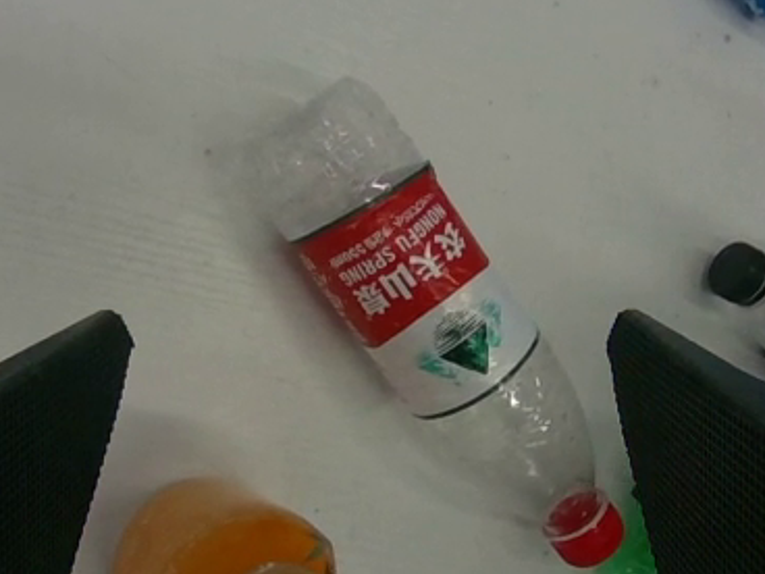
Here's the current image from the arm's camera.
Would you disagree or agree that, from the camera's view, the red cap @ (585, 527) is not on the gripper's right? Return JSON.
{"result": "disagree"}
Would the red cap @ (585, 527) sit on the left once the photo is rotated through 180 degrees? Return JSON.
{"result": "yes"}
